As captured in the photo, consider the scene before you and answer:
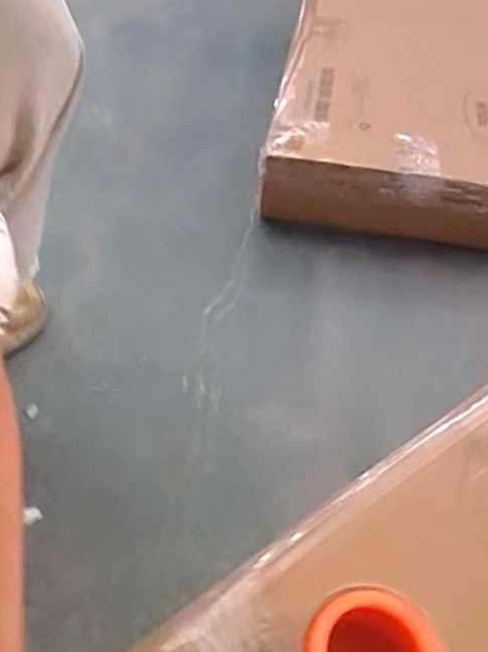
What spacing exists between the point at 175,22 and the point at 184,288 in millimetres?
1835

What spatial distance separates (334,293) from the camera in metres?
0.76

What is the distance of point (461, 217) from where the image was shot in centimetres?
76.1

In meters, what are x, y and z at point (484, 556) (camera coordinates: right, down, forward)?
(0.170, 0.162, 0.459)

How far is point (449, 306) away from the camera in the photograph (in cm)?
74.3

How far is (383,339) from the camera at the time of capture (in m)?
0.72

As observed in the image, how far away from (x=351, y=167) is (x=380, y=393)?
0.871 feet

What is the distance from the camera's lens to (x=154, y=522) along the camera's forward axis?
0.56m

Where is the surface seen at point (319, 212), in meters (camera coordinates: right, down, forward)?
(0.096, -0.144, 0.821)

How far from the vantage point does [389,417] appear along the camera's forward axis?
639mm

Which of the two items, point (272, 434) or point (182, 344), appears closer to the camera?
point (272, 434)

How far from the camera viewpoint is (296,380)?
67.2cm

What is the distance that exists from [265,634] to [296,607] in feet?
0.09

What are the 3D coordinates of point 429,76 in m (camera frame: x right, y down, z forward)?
(0.257, -0.344, 0.891)

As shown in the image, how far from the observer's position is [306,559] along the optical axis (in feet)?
1.52

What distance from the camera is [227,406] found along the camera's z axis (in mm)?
645

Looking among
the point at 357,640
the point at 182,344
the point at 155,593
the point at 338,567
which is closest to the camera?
the point at 357,640

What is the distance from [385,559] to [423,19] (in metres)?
0.89

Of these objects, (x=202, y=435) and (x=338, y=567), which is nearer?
(x=338, y=567)

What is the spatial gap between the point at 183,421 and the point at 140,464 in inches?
2.45

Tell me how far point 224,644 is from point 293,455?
219 millimetres

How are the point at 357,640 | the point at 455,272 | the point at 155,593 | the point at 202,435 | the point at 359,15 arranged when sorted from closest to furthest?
the point at 357,640 < the point at 155,593 < the point at 202,435 < the point at 455,272 < the point at 359,15

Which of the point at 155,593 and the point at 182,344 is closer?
the point at 155,593
